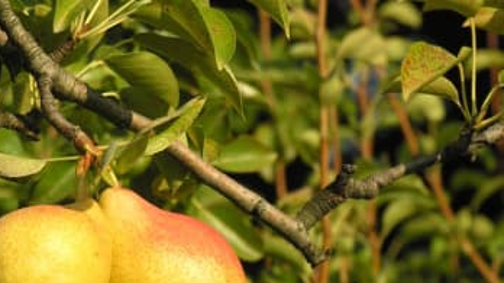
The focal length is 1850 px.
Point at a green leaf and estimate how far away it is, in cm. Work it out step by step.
Location: (193, 63)
Edge pixels: (141, 34), (241, 93)
Apparent size = √((241 - 141)² + (93 - 34)²) = 116 px
True size ≈ 6.0 cm
Distance from the camera = focal length × true size / apparent size = 1850 × 6.0 / 116 = 95.7 cm
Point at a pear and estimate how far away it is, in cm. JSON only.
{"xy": [170, 280], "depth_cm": 85.4}
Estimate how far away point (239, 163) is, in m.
1.19
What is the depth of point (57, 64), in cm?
89.1
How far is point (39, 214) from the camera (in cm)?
84.4
